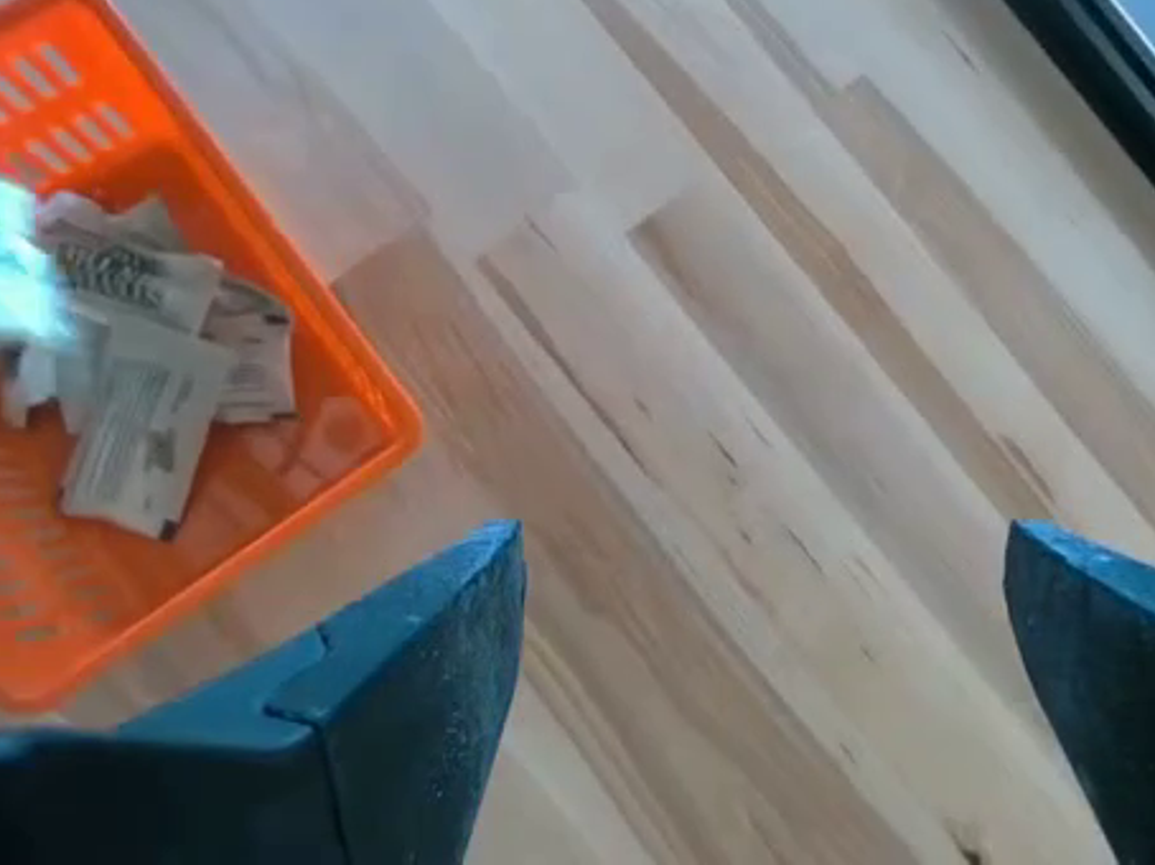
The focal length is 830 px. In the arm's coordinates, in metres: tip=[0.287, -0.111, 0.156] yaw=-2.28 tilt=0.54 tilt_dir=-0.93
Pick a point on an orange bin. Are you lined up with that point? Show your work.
Orange bin: at (44, 588)
Going straight down, the gripper lands at: (665, 551)
Error right in the picture: about -0.168 m
Error up in the picture: about -0.010 m
Picture right, in the arm's axes = (cos(yaw), sin(yaw)) = (cos(-2.28), sin(-2.28)) = (-0.651, -0.759)
Picture up, in the arm's axes = (-sin(yaw), cos(yaw)) = (0.759, -0.651)
Move = error right * picture right + error up * picture up = -0.168 * (-0.651, -0.759) + (-0.010) * (0.759, -0.651) = (0.102, 0.134) m
Goal = tip + move = (0.287, -0.111) + (0.102, 0.134) = (0.389, 0.023) m
Distance to move = sqrt(0.102^2 + 0.134^2) = 0.168 m
Lined up (within 0.02 m)? 0.168 >= 0.02, so no
